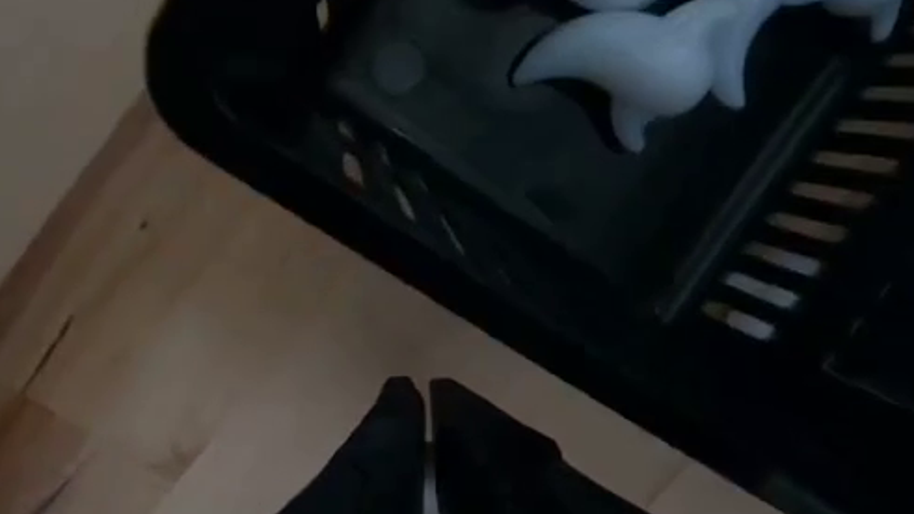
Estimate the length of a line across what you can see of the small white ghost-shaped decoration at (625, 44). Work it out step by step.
Actual size ≈ 2.6 cm
Opposite edges: (580, 18), (705, 91)
Size in the image = √((705 − 580)² + (91 − 18)²) = 145 px
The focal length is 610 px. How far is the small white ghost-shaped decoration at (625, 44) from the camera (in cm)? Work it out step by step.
Distance = focal length × actual size ÷ size in the image = 610 × 2.6 ÷ 145 = 10.9 cm
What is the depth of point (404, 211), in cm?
6.7
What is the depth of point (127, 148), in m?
0.10
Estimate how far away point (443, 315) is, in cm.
11.9
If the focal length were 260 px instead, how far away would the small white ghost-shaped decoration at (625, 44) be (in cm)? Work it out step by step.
Distance = focal length × actual size ÷ size in the image = 260 × 2.6 ÷ 145 = 4.7 cm
